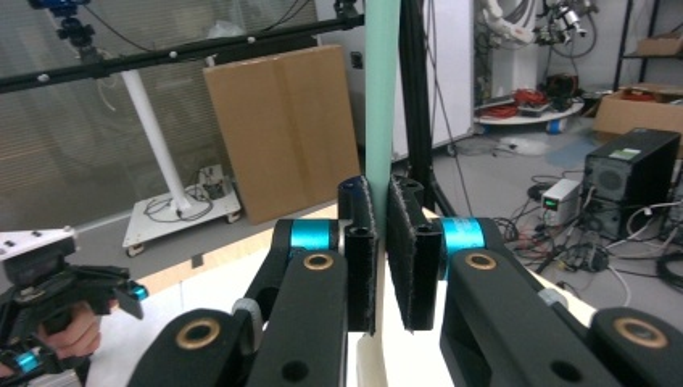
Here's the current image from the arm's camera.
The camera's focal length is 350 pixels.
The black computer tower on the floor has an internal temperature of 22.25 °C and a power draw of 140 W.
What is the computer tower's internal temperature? The computer tower's internal temperature is 22.25 °C.
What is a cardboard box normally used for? It is normally used for packing, storing or shipping things.
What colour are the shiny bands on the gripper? Bright blue
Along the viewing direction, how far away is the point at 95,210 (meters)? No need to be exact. 2.3 m.
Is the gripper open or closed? The gripper is mostly closed, with a tall stick between its fingers.
